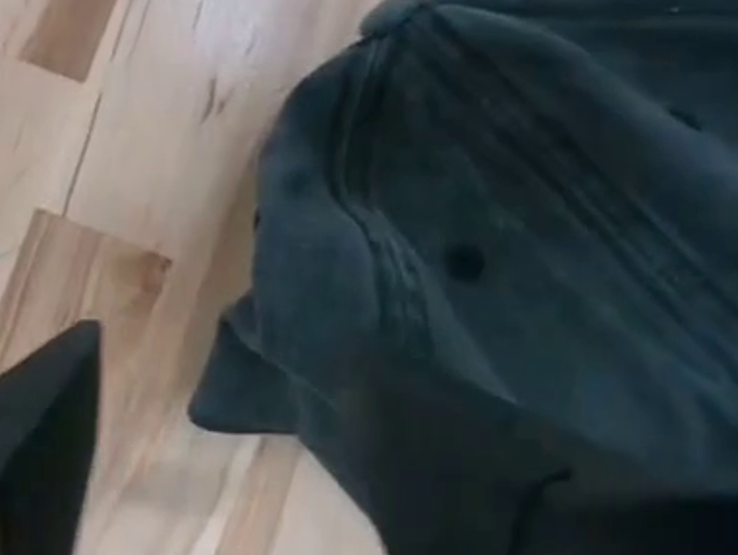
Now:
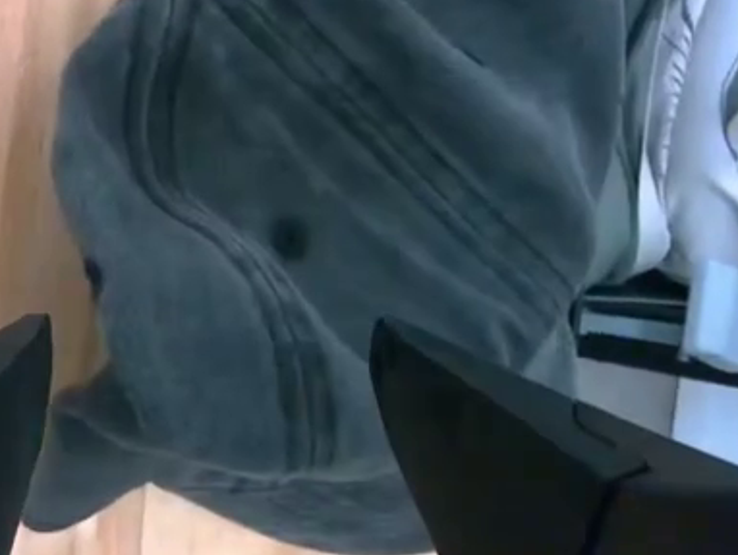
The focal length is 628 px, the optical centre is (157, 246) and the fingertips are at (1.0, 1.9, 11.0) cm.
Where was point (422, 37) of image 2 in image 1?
[614, 95]
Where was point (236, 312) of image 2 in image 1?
[359, 278]
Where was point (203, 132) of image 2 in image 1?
[398, 156]
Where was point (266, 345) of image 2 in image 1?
[372, 308]
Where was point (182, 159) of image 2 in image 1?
[374, 173]
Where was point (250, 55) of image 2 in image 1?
[444, 99]
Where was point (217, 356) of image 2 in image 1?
[328, 298]
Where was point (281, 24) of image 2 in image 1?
[473, 75]
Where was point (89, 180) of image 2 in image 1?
[282, 165]
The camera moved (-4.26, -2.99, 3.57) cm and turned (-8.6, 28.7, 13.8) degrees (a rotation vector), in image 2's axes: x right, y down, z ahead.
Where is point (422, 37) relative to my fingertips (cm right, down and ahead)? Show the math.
In image 1: (614, 95)
Lens distortion: small
Without the rotation = (614, 95) rotated by (8.6, -28.7, -13.8) degrees = (201, -31)
Disparity in x = 201 - 422 = -221 px
Pixels from centre = 201 - 157 = 44 px
Depth = (focal length * move right - pixels from centre * move ahead) / disparity = (628 * (-4.26) - 44 * 3.57) / (-221) = (-2675.28 - 157.08) / (-221) = -2832.36 / (-221) = 12.8 cm
Right of the camera = (x - centre x) * depth / focal length = (422 - 157) * 12.8 / 628 = 5.4 cm
Down from the camera = (y - centre y) * depth / focal length = (37 - 246) * 12.8 / 628 = -4.3 cm
From the fingertips = (right, down, depth) - fingertips = (5.4, -4.3, 12.8) - (1.0, 1.9, 11.0) = (4.4, -6.2, 1.8) cm
Would closing now pinch that exact spot? no
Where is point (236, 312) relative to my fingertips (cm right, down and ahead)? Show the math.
In image 1: (359, 278)
Lens distortion: small
Without the rotation = (359, 278) rotated by (8.6, -28.7, -13.8) degrees = (29, 173)
Disparity in x = 29 - 236 = -207 px
Pixels from centre = 29 - 157 = -128 px
Depth = (focal length * move right - pixels from centre * move ahead) / disparity = (628 * (-4.26) - (-128) * 3.57) / (-207) = (-2675.28 - (-456.96)) / (-207) = -2218.32 / (-207) = 10.7 cm
Right of the camera = (x - centre x) * depth / focal length = (236 - 157) * 10.7 / 628 = 1.3 cm
Down from the camera = (y - centre y) * depth / focal length = (312 - 246) * 10.7 / 628 = 1.1 cm
From the fingertips = (right, down, depth) - fingertips = (1.3, 1.1, 10.7) - (1.0, 1.9, 11.0) = (0.3, -0.8, -0.3) cm
Would closing now pinch that exact spot? yes
